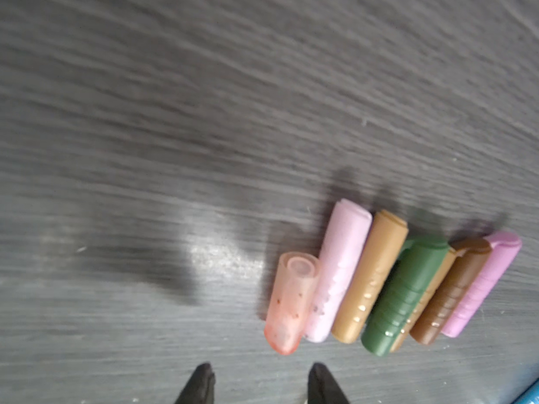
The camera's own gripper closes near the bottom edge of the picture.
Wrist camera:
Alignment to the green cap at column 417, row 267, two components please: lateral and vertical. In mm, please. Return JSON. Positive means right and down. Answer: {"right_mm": 64, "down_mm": -20}
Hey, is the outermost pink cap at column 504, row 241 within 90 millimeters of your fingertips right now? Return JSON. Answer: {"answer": false}
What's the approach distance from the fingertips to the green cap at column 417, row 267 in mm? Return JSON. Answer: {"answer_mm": 32}
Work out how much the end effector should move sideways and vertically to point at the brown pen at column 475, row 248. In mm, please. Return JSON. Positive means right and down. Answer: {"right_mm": 97, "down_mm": -18}
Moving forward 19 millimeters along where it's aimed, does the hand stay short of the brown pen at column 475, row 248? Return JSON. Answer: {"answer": true}
